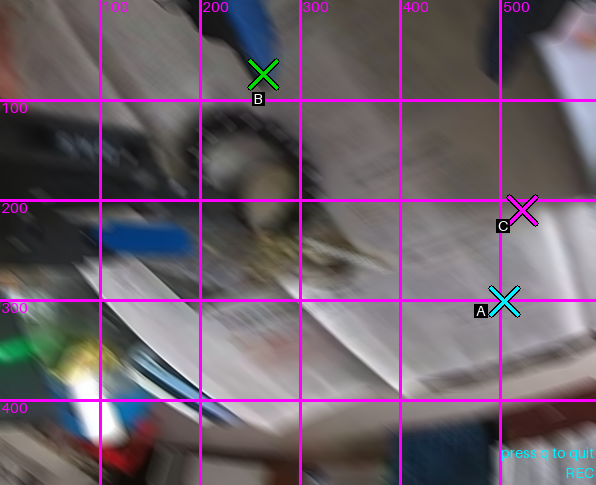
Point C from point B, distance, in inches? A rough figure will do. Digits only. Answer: 7
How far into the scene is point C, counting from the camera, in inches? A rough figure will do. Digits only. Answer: 8
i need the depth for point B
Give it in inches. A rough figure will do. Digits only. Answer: 4
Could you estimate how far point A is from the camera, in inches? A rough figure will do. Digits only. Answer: 10
